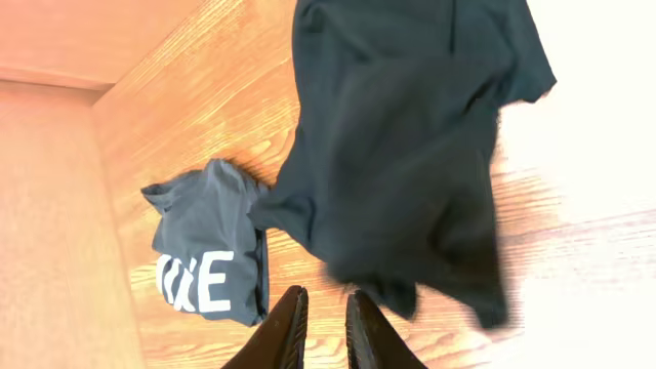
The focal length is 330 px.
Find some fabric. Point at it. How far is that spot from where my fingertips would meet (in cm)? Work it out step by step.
Where the fingertips would meet: at (326, 303), depth ≈ 9.5 cm
Fabric: at (210, 245), depth ≈ 49.3 cm
Forward = object depth - fingertip depth = 49.3 - 9.5 = 39.8 cm
Right of the fingertips ≈ -17.5 cm
Down from the fingertips ≈ 5.5 cm
Total distance = √(forward² + right² + down²) = √(39.8² + (-17.5)² + 5.5²) = 43.8 cm
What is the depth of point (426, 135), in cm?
33.6
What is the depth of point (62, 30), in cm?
50.8
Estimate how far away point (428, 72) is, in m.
0.329
